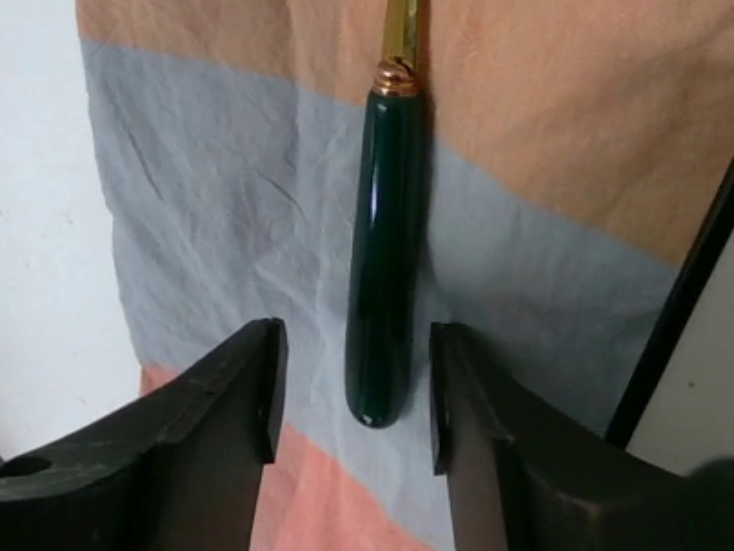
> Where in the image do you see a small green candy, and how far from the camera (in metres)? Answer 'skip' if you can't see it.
skip
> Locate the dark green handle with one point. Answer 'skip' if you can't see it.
(386, 251)
